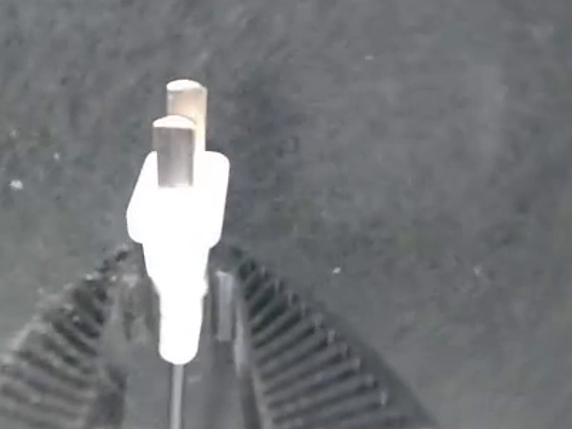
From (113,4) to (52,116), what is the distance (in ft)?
0.08

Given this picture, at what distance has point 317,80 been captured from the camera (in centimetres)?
12.7

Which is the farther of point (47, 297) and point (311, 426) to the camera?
point (47, 297)

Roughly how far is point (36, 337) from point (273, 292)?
0.04m

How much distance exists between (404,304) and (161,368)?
0.185 ft

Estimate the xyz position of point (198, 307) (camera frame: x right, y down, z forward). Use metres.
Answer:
(-0.016, 0.017, 0.120)

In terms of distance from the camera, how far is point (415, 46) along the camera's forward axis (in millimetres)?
127

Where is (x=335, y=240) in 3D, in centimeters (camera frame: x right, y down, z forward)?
(1.1, 0.5, 14.1)

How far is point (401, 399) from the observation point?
0.09 meters

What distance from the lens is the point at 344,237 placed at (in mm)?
141

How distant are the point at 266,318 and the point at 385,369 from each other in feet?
0.07

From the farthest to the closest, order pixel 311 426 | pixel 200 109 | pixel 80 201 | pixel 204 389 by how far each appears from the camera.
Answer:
pixel 204 389, pixel 80 201, pixel 200 109, pixel 311 426

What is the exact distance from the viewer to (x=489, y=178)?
14.1 centimetres

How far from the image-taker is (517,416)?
16.7 cm

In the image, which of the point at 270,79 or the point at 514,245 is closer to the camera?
the point at 270,79

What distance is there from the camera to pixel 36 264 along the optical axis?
13.3cm

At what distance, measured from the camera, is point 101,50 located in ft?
0.39

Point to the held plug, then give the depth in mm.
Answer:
(179,200), 107 mm
